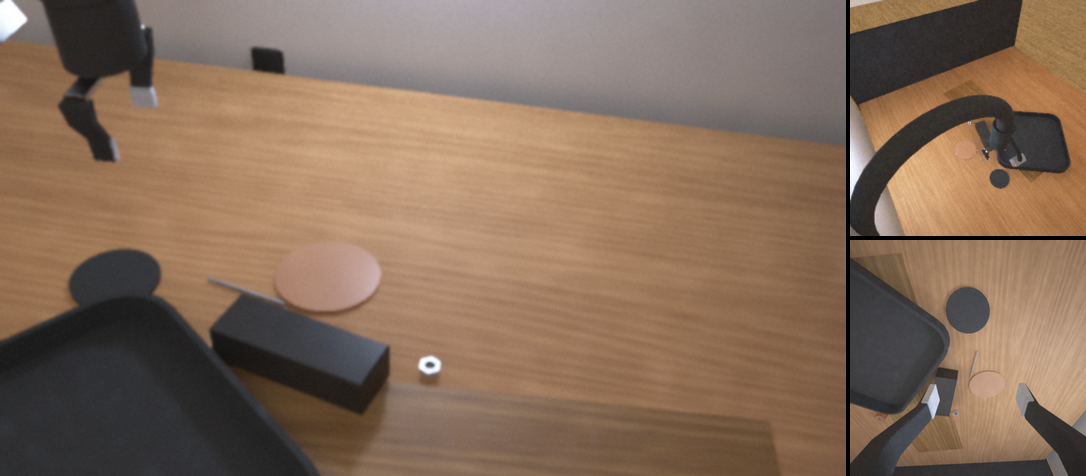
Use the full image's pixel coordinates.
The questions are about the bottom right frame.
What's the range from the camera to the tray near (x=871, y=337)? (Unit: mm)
~260 mm

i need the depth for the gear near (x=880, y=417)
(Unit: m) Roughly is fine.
~0.39 m

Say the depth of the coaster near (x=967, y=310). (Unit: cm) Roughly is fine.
~22 cm

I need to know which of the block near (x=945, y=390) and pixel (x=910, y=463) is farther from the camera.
pixel (x=910, y=463)

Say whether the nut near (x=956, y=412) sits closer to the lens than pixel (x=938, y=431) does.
yes

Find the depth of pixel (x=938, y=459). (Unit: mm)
~612 mm

